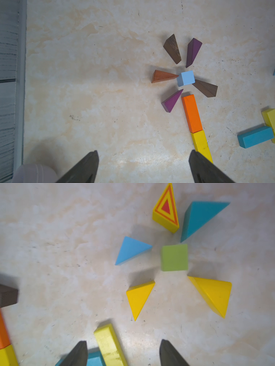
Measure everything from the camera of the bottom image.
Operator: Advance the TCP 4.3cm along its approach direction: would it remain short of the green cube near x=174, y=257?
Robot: yes
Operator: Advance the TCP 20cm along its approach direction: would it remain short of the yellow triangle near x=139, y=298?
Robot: no
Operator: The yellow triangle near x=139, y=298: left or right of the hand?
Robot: right
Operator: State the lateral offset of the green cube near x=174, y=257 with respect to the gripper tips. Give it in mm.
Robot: right: 59
